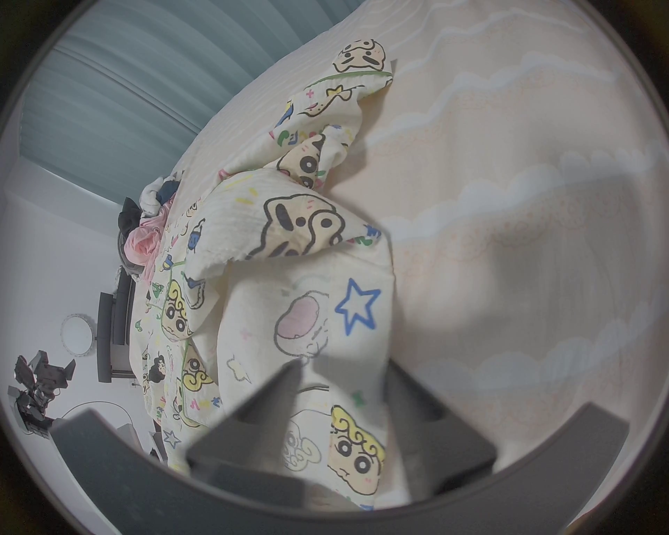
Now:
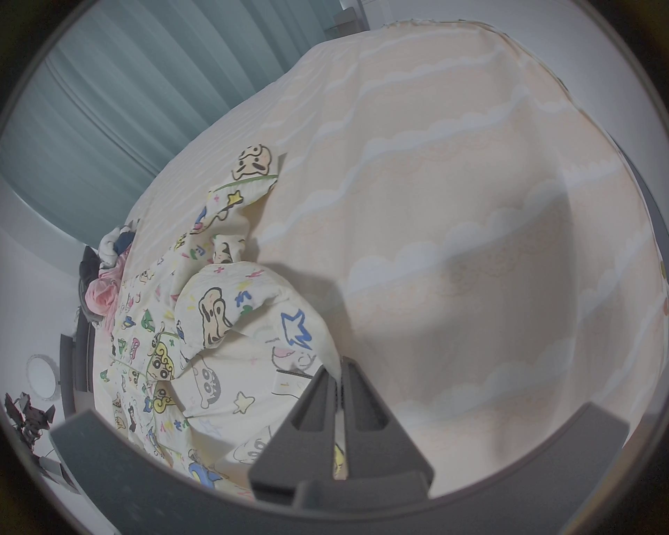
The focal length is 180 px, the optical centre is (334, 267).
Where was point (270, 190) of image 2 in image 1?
[387, 86]
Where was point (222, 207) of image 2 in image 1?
[317, 103]
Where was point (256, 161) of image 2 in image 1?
[368, 55]
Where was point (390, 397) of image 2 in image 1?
[608, 313]
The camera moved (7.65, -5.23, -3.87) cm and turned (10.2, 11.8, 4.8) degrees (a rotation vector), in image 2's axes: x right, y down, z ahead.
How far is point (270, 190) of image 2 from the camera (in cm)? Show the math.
Match in image 1: (387, 86)
Lens distortion: too large to triangulate
Depth ≈ 17.8 cm
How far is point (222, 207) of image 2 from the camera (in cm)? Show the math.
Match in image 1: (317, 103)
Lens distortion: too large to triangulate
Depth ≈ 18.0 cm
